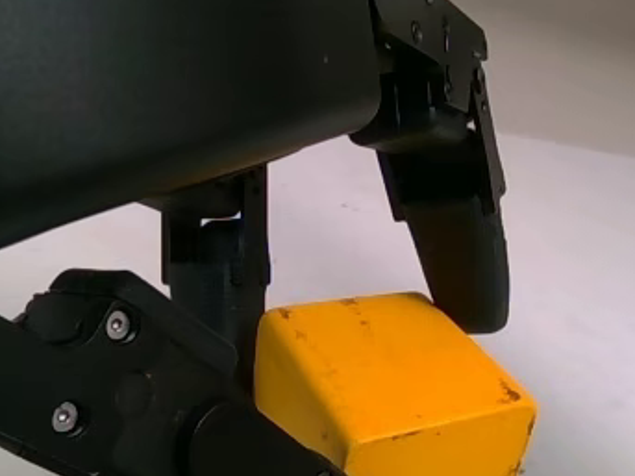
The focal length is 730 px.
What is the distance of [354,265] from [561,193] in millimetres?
261

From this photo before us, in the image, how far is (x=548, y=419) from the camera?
0.309 m

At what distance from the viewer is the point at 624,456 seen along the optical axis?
30.2cm

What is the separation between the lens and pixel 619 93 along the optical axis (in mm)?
706

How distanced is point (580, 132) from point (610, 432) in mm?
458

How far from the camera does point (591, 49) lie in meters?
0.682

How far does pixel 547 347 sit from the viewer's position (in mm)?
359

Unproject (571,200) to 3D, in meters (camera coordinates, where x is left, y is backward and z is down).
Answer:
(-0.190, -0.544, -0.027)

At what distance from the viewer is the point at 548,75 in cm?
68.2

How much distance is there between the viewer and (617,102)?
0.709 m

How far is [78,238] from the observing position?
1.033 feet

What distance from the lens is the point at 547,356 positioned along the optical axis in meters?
0.352

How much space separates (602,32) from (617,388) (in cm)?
43.9

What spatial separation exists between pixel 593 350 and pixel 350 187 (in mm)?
162

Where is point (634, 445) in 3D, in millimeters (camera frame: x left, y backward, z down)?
(-139, -311, 91)

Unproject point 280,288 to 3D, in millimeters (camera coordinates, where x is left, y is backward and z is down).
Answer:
(16, -323, 22)
